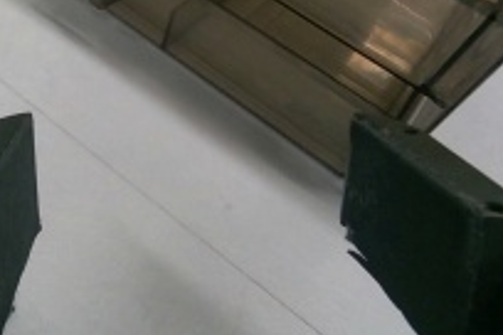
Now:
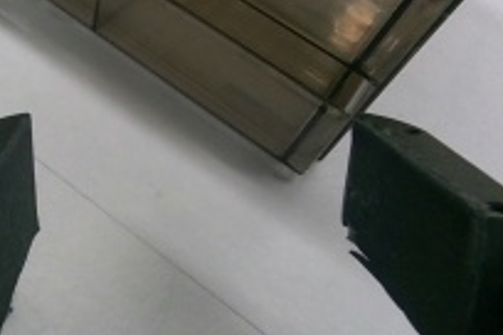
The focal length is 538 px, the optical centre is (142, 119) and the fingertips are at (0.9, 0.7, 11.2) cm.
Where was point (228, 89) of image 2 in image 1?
[291, 107]
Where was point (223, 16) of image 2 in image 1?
[289, 34]
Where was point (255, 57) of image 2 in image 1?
[321, 74]
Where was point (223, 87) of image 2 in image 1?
[286, 105]
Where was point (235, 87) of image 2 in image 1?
[299, 105]
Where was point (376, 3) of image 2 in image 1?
[448, 29]
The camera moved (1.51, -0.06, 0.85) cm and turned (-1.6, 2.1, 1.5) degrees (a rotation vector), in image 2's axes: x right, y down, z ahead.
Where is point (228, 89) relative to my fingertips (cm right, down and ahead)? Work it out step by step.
In image 1: (291, 107)
Lens distortion: small
Without the rotation = (291, 107) rotated by (1.6, -2.1, -1.5) degrees = (270, 89)
Parallax in x = 270 - 228 = 42 px
Pixels from centre = 270 - 142 = 128 px
Depth = (focal length * move right - pixels from centre * move ahead) / parallax = (538 * 1.51 - 128 * 0.85) / 42 = (812.38 - 108.8) / 42 = 703.58 / 42 = 16.8 cm
Right of the camera = (x - centre x) * depth / focal length = (228 - 142) * 16.8 / 538 = 2.7 cm
Down from the camera = (y - centre y) * depth / focal length = (89 - 119) * 16.8 / 538 = -0.9 cm
Offset = (right, down, depth) - fingertips = (2.7, -0.9, 16.8) - (0.9, 0.7, 11.2) = (1.8, -1.6, 5.6) cm
Would the fingertips close on that exact spot? no
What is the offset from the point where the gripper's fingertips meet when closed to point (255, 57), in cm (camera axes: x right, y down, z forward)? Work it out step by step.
In image 1: (321, 74)
Lens distortion: small
Without the rotation = (321, 74) rotated by (1.6, -2.1, -1.5) degrees = (298, 55)
Parallax in x = 298 - 255 = 43 px
Pixels from centre = 298 - 142 = 156 px
Depth = (focal length * move right - pixels from centre * move ahead) / parallax = (538 * 1.51 - 156 * 0.85) / 43 = (812.38 - 132.6) / 43 = 679.78 / 43 = 15.8 cm
Right of the camera = (x - centre x) * depth / focal length = (255 - 142) * 15.8 / 538 = 3.3 cm
Down from the camera = (y - centre y) * depth / focal length = (57 - 119) * 15.8 / 538 = -1.8 cm
Offset = (right, down, depth) - fingertips = (3.3, -1.8, 15.8) - (0.9, 0.7, 11.2) = (2.4, -2.5, 4.6) cm
Would the fingertips close on that exact spot? no
